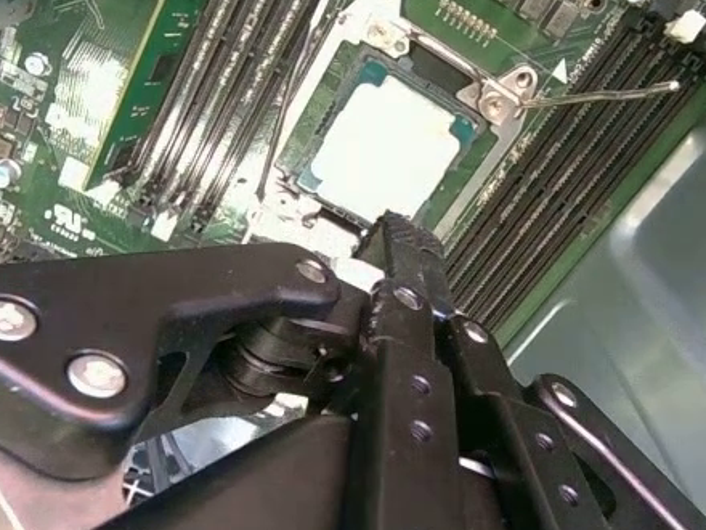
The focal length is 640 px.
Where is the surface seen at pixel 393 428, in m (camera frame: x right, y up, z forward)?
(0.005, -0.020, 0.079)

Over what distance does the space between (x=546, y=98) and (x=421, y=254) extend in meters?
0.109

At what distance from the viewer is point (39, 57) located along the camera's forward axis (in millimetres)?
223

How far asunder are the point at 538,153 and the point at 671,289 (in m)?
0.067

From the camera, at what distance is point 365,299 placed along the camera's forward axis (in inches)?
4.85

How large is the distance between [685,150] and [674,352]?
8.5cm

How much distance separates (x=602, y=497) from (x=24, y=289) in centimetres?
9.3

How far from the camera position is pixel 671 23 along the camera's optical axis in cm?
20.4

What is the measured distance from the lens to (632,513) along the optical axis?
0.329 ft

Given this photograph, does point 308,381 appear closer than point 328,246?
Yes

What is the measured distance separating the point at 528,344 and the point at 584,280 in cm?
3.6

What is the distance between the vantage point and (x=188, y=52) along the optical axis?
0.715ft

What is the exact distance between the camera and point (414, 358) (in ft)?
0.319

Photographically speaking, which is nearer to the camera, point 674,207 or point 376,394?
point 376,394

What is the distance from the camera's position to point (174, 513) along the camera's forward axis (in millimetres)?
61

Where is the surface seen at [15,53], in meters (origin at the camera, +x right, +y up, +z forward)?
(-0.118, 0.074, 0.224)

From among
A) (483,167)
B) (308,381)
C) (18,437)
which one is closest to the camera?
(18,437)

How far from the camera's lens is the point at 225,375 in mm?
108

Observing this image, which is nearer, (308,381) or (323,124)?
(308,381)

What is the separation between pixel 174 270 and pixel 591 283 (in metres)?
0.191

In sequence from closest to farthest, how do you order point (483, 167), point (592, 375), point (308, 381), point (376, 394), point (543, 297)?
1. point (376, 394)
2. point (308, 381)
3. point (592, 375)
4. point (483, 167)
5. point (543, 297)

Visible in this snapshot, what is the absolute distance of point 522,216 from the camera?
0.246 meters

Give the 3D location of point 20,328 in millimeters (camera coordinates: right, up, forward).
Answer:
(-36, -7, 68)
